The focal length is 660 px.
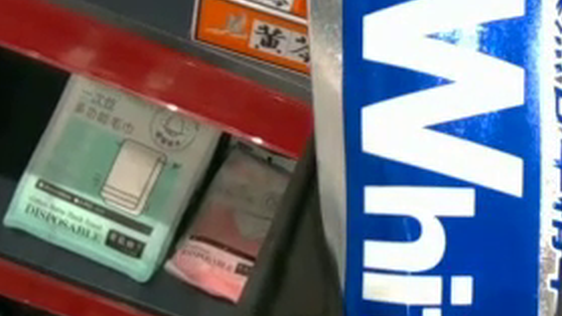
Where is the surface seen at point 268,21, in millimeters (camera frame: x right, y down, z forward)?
(-8, -83, 408)

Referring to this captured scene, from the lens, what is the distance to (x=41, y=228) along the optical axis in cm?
77.9

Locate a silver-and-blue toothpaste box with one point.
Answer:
(456, 61)

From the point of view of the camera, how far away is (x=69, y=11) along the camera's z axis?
1.414 feet

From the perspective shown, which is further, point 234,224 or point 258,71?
point 234,224

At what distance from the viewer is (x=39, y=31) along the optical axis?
44.1cm

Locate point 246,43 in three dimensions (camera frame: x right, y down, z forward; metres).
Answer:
(-0.022, -0.072, 0.425)

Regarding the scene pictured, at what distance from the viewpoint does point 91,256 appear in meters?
0.778

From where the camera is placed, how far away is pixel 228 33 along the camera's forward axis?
421 millimetres

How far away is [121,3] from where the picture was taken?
440mm

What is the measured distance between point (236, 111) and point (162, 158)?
1.185 feet

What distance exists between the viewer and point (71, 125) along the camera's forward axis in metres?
0.786

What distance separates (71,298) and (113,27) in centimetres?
44.1

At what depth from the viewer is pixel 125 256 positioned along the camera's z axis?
0.767 meters

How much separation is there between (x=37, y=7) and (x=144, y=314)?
0.430 m

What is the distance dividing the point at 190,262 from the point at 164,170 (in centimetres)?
11.0
